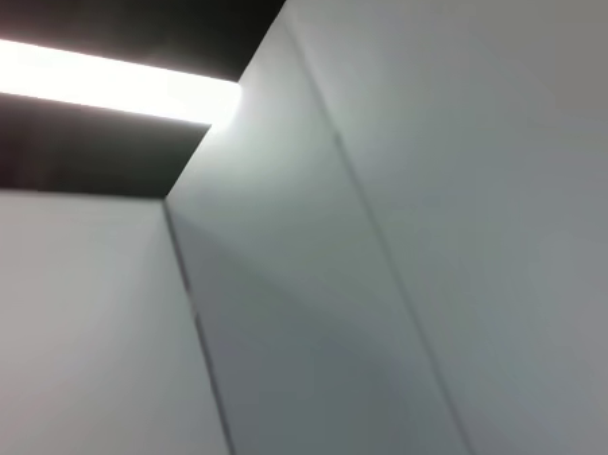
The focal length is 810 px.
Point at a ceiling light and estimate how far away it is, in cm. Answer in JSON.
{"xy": [88, 78], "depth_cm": 132.4}
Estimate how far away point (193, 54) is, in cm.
246.3
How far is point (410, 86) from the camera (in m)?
0.840
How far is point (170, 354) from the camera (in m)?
1.086
